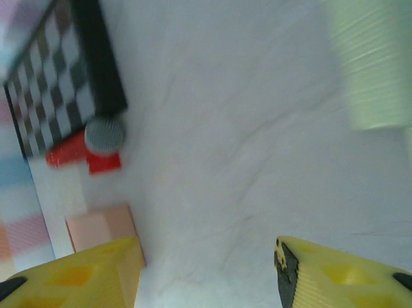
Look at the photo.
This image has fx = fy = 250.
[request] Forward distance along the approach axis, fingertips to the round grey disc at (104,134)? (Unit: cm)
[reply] ~24.4 cm.
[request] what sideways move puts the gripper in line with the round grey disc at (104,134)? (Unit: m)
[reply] Left by 0.132 m.
